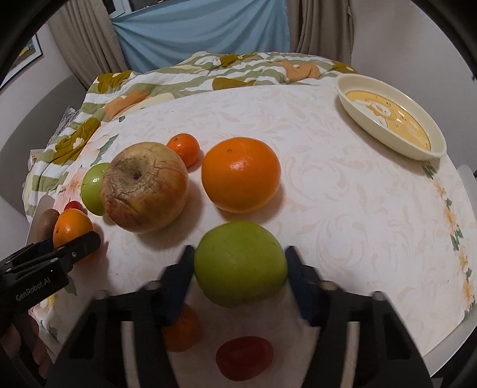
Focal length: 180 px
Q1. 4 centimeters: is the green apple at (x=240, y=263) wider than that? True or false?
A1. True.

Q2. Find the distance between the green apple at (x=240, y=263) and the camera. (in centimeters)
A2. 8.4 centimeters.

